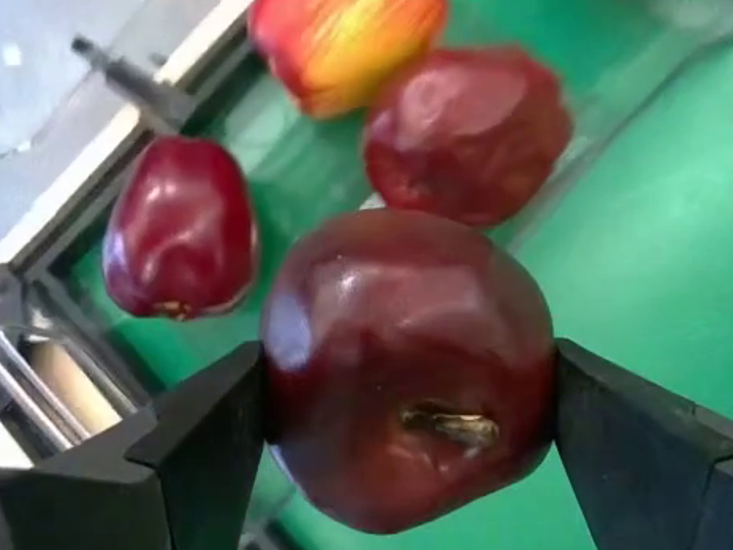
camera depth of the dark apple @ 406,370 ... 0.09m
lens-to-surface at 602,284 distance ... 0.25m
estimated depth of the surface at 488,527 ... 0.25m
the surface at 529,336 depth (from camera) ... 0.09m
